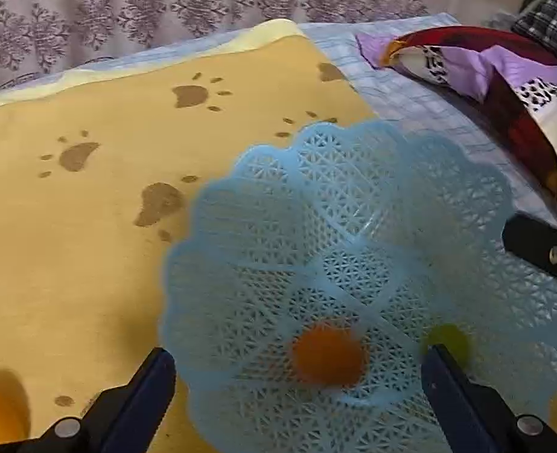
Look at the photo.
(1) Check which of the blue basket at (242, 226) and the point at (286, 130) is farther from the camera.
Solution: point at (286, 130)
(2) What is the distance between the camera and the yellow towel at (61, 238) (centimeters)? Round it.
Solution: 24
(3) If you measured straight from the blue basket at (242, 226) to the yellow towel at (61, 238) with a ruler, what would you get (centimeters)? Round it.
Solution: 14
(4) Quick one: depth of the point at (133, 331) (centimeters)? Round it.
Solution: 20
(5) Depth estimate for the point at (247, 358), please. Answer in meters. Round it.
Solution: 0.18
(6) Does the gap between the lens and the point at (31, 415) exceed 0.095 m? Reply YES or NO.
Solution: YES
